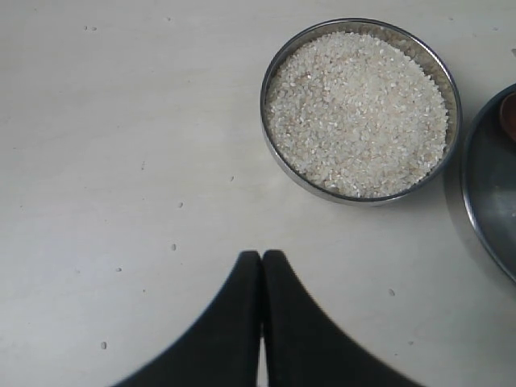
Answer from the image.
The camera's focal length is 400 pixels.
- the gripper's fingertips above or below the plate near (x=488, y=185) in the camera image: below
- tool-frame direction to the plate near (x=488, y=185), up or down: down
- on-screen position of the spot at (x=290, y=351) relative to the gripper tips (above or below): below
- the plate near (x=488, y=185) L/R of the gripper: right
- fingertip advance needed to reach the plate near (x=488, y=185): 19.5 cm
